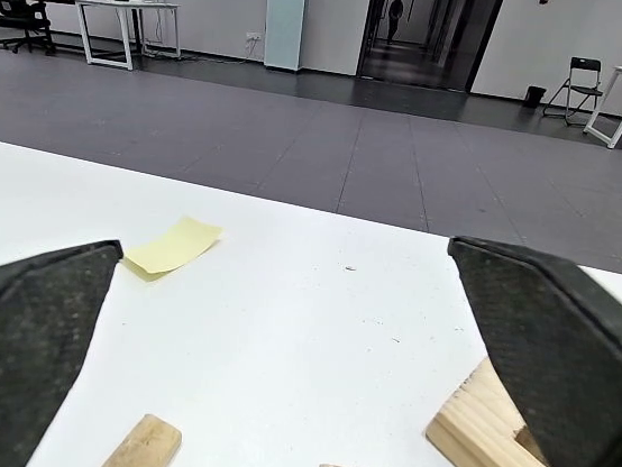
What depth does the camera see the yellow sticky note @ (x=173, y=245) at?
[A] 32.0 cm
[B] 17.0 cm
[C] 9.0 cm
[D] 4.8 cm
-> [A]
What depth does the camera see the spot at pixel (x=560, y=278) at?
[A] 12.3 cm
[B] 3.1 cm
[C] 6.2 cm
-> [C]
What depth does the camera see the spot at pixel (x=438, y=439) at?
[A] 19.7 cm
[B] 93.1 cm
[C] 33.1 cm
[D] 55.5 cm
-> [A]
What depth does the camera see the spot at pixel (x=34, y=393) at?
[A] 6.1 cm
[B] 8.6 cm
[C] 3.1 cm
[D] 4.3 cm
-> [A]
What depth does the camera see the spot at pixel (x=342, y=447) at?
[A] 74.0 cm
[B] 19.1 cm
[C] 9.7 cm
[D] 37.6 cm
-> [B]
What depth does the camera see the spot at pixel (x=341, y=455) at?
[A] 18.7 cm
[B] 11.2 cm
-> [A]
